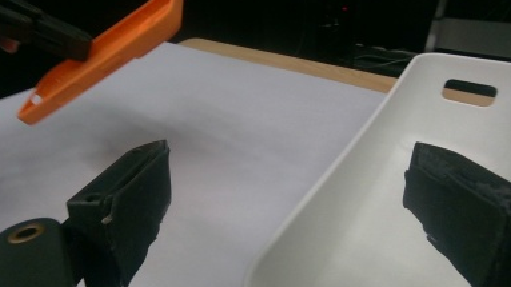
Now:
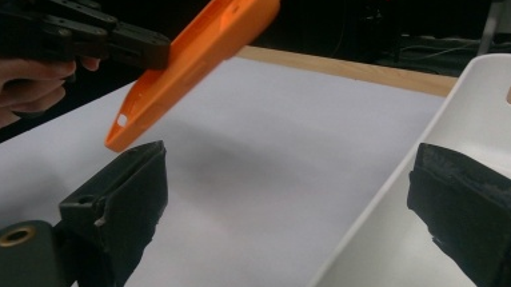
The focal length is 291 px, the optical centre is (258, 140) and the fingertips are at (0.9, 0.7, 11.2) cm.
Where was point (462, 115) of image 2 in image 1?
[405, 107]
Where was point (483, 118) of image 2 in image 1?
[423, 110]
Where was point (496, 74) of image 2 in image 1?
[434, 70]
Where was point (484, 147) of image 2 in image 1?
[424, 136]
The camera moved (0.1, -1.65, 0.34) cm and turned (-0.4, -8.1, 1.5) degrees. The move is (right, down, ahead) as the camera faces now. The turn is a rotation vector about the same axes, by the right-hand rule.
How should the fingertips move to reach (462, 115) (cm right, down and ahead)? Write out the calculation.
Same point in image 1: (405, 107)
Lens distortion: small
With the camera's turn undone = (405, 107) rotated by (0.4, 8.1, -1.5) degrees = (460, 97)
Parallax in y = 97 − 115 = -18 px
Pixels from centre = 97 − 140 = -43 px
Depth = (focal length × move down − pixels from centre × move ahead) ÷ parallax = (291 × (-1.65) − (-43) × 0.34) ÷ (-18) = (-480.15 − (-14.62)) ÷ (-18) = -465.53 ÷ (-18) = 25.9 cm
Right of the camera ≈ 18.4 cm
Down from the camera ≈ -2.3 cm
From the fingertips = (right, down, depth) − fingertips = (18.4, -2.3, 25.9) − (0.9, 0.7, 11.2) = (17.5, -3.0, 14.7) cm
If I closed now, would that point be between the fingertips? no
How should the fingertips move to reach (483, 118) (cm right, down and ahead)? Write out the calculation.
Same point in image 1: (423, 110)
Lens distortion: small
With the camera's turn undone = (423, 110) rotated by (0.4, 8.1, -1.5) degrees = (482, 100)
Parallax in y = 100 − 118 = -18 px
Pixels from centre = 100 − 140 = -40 px
Depth = (focal length × move down − pixels from centre × move ahead) ÷ parallax = (291 × (-1.65) − (-40) × 0.34) ÷ (-18) = (-480.15 − (-13.6)) ÷ (-18) = -466.55 ÷ (-18) = 25.9 cm
Right of the camera ≈ 20.3 cm
Down from the camera ≈ -2.0 cm
From the fingertips = (right, down, depth) − fingertips = (20.3, -2.0, 25.9) − (0.9, 0.7, 11.2) = (19.4, -2.7, 14.7) cm
If I closed now, would that point be between the fingertips? no
